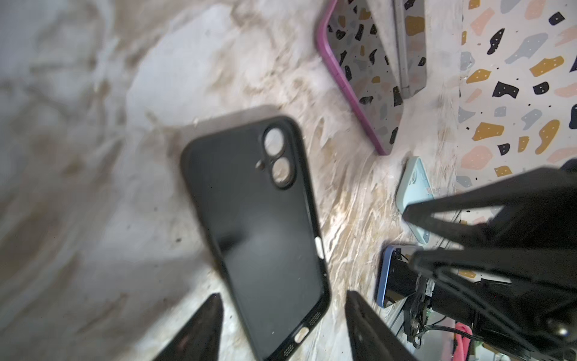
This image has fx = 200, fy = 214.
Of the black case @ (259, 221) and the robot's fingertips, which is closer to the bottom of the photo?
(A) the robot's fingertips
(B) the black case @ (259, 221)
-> A
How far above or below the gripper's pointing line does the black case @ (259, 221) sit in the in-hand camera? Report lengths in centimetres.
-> Up: 1.3 cm.
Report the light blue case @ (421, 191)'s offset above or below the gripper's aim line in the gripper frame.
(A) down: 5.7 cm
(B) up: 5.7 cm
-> A
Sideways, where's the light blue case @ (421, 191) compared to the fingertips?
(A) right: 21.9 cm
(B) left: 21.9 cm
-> A
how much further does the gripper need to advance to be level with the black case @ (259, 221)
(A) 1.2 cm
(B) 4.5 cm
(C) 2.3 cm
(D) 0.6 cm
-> B
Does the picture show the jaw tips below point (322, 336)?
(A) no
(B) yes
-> A
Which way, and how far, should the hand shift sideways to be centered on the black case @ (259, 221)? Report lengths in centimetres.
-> Left: 1.5 cm.
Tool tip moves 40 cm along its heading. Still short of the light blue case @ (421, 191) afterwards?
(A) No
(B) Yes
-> A
